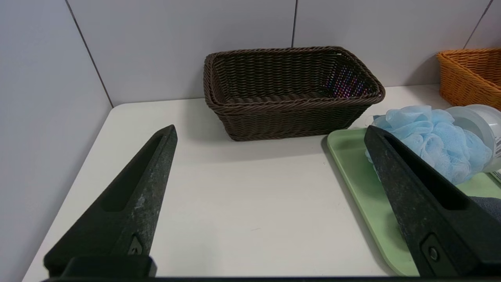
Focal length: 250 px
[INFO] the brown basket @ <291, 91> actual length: 0.292 m
